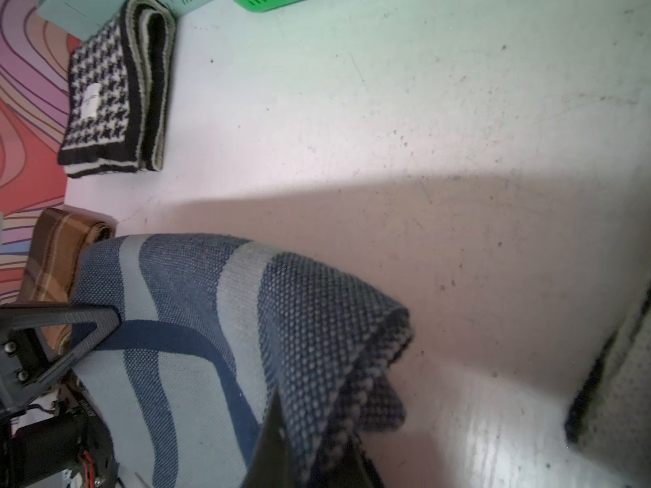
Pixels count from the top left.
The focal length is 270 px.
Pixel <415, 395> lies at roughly 0.158m from the camera.
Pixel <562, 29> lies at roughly 0.140m from the camera.
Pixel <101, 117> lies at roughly 0.319m from the camera.
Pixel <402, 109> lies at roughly 0.176m from the camera.
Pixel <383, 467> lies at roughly 0.162m from the camera.
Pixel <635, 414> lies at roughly 0.097m from the camera.
